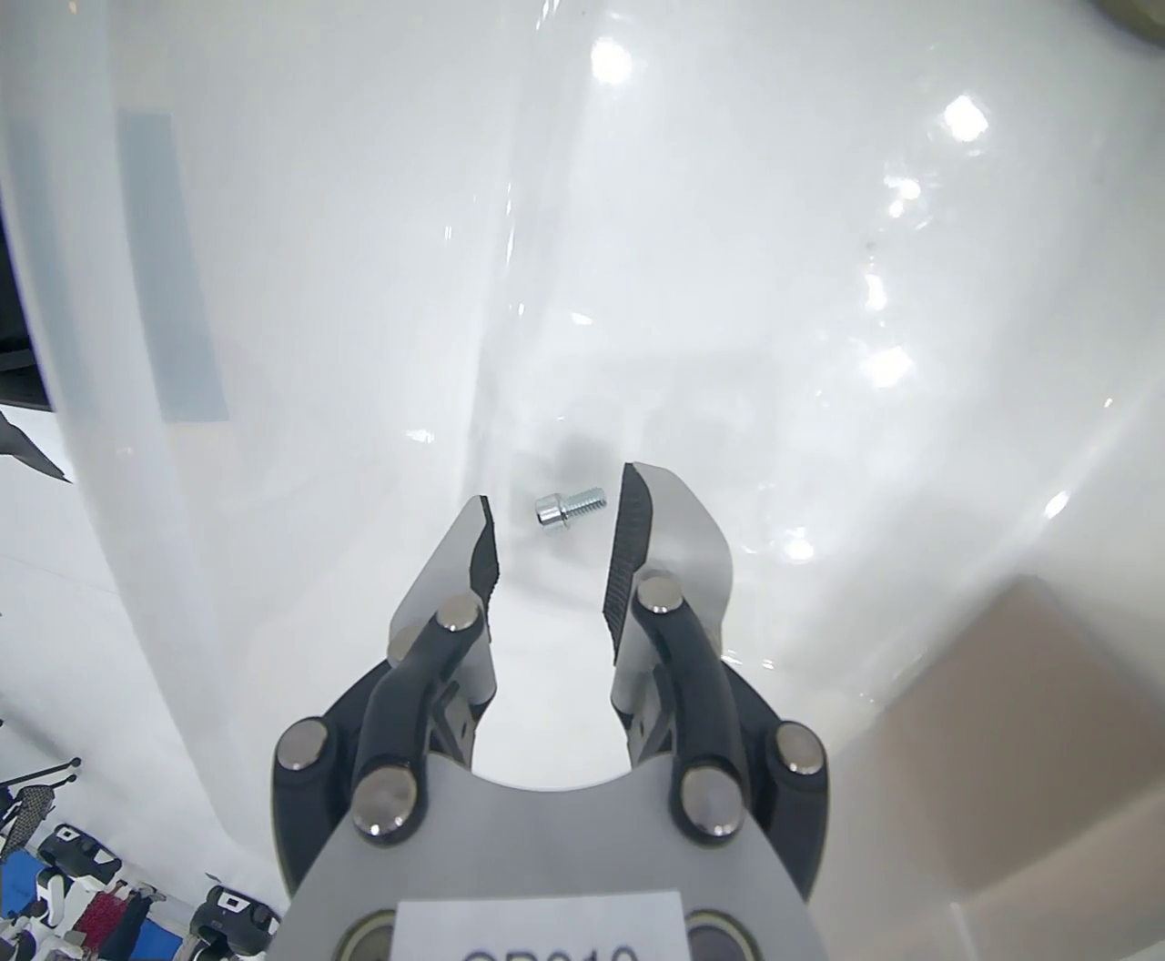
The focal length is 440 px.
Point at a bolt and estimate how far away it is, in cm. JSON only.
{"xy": [570, 511], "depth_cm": 14.8}
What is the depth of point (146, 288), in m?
0.136
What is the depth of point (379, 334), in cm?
13.3
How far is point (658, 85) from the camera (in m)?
0.094
